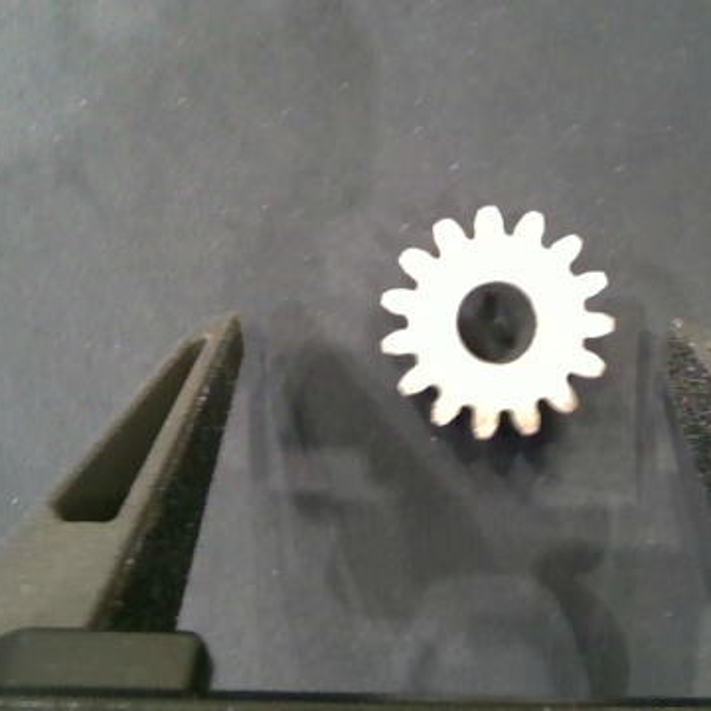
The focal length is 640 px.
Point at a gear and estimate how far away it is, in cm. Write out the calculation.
Position in the image: (492, 386)
Edge pixels: (407, 321), (613, 321)
Size in pixels = 613 − 407 = 206 px
Real size ≈ 3.7 cm
Depth = focal length × real size ÷ size in pixels = 640 × 3.7 ÷ 206 = 11.5 cm
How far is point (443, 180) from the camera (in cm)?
14.4
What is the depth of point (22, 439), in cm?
14.4
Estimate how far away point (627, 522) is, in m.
0.14
